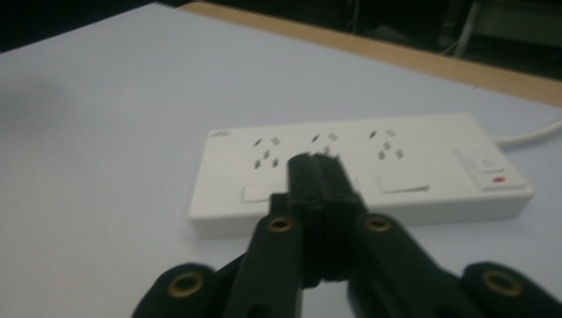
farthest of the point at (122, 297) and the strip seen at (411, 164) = strip seen at (411, 164)
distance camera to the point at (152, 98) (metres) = 0.33
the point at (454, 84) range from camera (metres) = 0.31
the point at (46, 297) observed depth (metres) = 0.17
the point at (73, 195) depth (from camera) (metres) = 0.23
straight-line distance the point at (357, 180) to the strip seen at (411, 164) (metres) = 0.04
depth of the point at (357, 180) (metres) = 0.19
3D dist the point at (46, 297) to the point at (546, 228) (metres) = 0.31
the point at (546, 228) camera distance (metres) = 0.19
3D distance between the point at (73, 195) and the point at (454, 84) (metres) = 0.38
